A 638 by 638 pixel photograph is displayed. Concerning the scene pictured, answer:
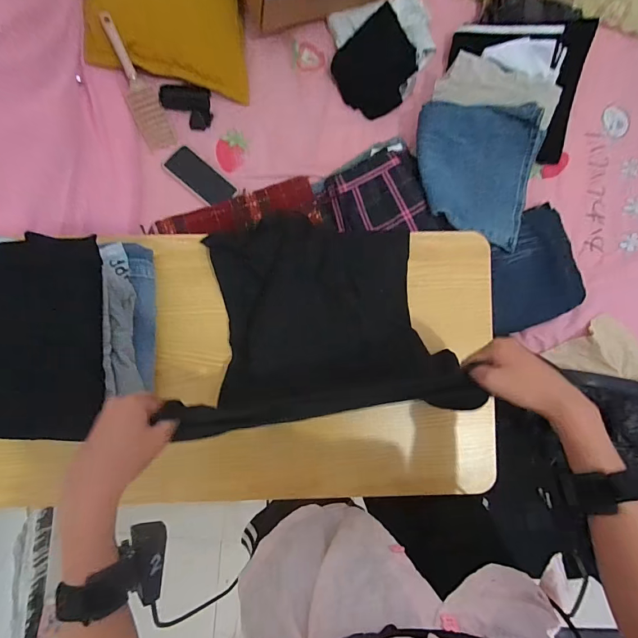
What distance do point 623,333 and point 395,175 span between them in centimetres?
62.5

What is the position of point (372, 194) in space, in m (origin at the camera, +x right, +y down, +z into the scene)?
(0.115, -0.259, 0.856)

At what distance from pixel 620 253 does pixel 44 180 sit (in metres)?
1.236

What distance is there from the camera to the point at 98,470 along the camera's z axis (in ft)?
1.060

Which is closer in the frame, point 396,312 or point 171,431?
point 171,431

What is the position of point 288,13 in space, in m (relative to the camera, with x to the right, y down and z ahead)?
(-0.071, -0.692, 0.969)

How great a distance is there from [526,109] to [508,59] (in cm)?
15.9

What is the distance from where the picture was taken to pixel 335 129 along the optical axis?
960 millimetres

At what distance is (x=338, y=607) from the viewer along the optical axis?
347mm

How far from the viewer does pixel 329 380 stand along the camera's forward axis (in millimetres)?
522

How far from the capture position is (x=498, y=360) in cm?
40.4

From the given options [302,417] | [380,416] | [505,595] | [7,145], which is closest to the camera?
[505,595]

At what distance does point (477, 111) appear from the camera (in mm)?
842

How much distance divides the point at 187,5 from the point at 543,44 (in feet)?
2.566

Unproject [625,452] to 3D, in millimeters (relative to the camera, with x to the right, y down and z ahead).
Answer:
(570, 253, 692)

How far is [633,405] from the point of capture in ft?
2.344

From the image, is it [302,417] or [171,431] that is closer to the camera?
[171,431]

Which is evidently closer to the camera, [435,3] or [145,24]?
[145,24]

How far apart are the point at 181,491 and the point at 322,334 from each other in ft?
1.014

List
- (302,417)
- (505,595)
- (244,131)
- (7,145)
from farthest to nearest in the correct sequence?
(244,131), (7,145), (302,417), (505,595)

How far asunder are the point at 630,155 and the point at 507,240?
40.6 cm

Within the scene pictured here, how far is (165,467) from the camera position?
1.724 feet

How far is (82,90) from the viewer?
0.811 m
